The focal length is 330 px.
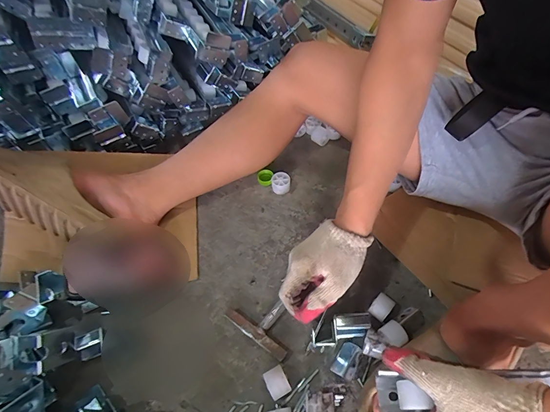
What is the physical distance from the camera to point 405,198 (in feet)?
1.825

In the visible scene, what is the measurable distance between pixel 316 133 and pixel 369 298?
1.142ft

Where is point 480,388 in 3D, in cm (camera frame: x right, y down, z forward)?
(17.4, 15.4, 26.2)

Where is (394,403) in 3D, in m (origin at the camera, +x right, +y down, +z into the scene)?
(0.128, 0.212, 0.340)

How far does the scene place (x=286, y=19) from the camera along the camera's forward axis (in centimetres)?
62.3

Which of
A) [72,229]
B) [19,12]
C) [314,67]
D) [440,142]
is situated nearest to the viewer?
[440,142]

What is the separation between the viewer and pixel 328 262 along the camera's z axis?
0.394 meters

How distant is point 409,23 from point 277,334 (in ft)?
1.398

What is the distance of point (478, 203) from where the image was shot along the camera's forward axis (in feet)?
1.439

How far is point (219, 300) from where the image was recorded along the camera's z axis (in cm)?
50.8

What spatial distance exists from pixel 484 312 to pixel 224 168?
0.436m

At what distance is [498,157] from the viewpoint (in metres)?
0.397

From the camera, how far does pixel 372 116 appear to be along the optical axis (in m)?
0.383

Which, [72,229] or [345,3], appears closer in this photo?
[72,229]

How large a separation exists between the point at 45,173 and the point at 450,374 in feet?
1.860

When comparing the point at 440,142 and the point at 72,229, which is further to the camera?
the point at 72,229

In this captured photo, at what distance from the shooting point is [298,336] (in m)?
0.468

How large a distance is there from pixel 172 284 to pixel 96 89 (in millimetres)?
372

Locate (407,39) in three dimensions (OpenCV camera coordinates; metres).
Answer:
(0.147, -0.184, 0.349)

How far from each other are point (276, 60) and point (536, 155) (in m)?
0.519

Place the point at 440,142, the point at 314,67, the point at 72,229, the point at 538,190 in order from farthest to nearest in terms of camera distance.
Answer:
the point at 314,67, the point at 72,229, the point at 440,142, the point at 538,190

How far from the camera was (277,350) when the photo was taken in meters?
0.447

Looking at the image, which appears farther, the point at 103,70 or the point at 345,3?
the point at 345,3
